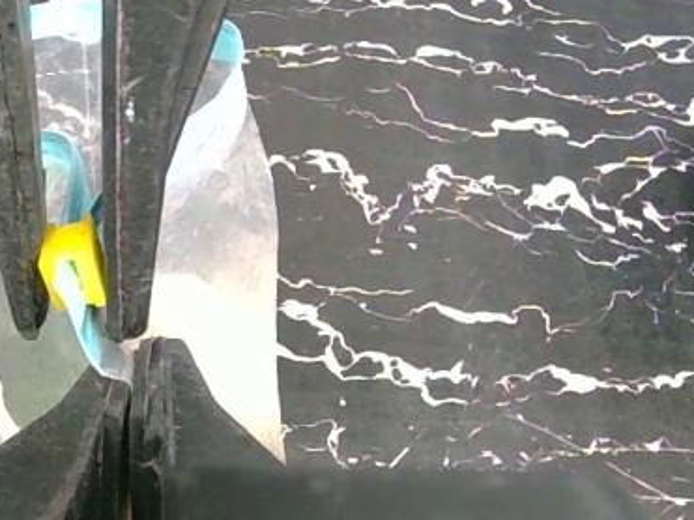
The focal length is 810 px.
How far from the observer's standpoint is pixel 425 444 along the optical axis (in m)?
0.456

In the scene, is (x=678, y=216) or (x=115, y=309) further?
(x=678, y=216)

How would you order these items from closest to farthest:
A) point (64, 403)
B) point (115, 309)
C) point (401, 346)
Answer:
1. point (64, 403)
2. point (115, 309)
3. point (401, 346)

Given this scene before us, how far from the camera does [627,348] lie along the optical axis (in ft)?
1.690

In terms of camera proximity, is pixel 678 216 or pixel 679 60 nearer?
pixel 678 216

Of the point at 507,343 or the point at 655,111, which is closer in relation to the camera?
the point at 507,343

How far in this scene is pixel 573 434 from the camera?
48.1 cm

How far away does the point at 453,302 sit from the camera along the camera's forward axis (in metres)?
0.499

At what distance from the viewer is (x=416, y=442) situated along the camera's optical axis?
1.490ft

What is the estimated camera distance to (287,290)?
1.558 ft

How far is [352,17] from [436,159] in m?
0.125

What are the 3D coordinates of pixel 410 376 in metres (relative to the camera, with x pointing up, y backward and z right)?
(-0.066, -0.471, 0.033)

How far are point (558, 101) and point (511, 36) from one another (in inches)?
2.39

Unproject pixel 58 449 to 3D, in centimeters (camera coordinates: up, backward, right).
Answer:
(-2.1, -8.5, -3.2)

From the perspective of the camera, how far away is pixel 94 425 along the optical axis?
0.307 ft

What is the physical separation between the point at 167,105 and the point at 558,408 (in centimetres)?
41.5

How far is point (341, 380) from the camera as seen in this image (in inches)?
18.07

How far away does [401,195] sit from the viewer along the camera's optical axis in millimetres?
525

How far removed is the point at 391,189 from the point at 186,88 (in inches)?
16.36

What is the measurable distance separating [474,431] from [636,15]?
1.172 feet

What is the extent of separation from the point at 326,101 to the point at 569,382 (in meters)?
0.228

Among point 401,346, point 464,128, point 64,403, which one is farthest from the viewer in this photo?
point 464,128

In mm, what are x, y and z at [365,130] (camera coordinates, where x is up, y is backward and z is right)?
(85, -542, 10)
